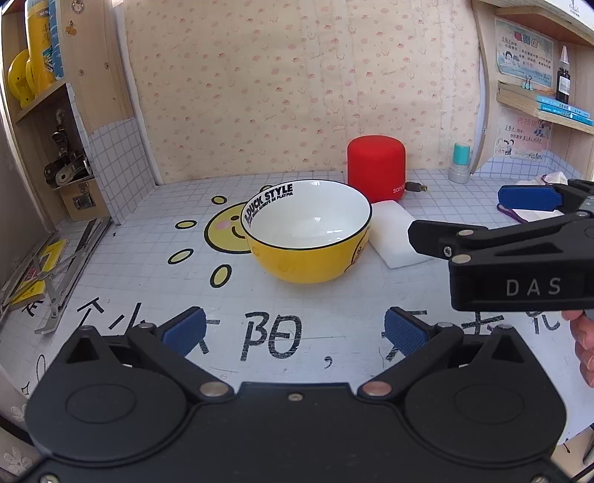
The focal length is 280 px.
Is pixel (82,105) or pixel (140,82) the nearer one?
pixel (82,105)
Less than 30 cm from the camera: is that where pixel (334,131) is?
No
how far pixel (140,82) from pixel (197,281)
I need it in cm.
36.9
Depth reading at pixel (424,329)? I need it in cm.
9.5
